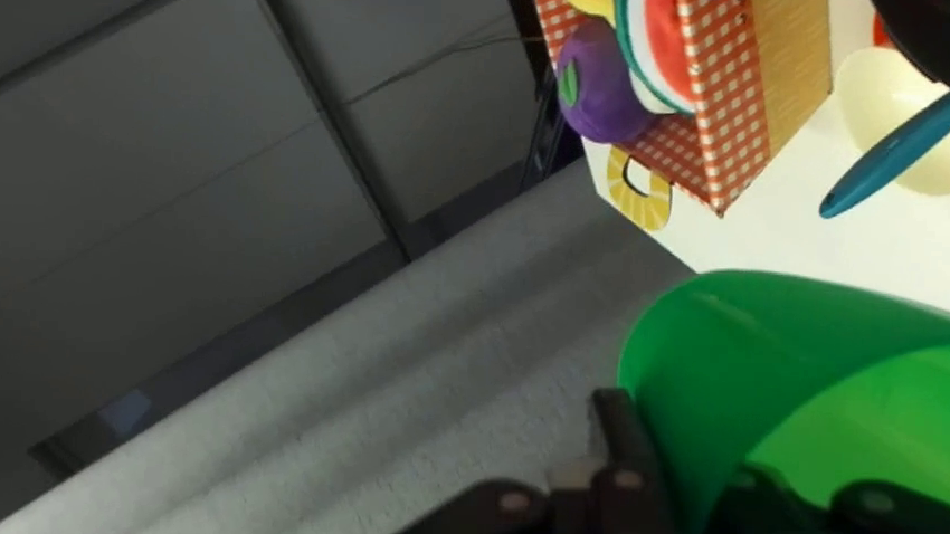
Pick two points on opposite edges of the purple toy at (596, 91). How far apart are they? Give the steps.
True span ≈ 8.0 cm
Opposite edges: (567, 37), (627, 147)
Span in the image = √((627 - 567)² + (147 - 37)²) = 125 px
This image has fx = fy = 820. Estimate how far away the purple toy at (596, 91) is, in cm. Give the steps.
Distance from the camera = focal length · true span / span in the image = 820 · 8.0 / 125 = 52.5 cm
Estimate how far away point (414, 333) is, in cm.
162.8
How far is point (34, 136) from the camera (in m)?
2.403
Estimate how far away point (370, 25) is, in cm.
274.5
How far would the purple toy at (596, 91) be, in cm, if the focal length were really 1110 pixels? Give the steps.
Distance from the camera = focal length · true span / span in the image = 1110 · 8.0 / 125 = 71.0 cm
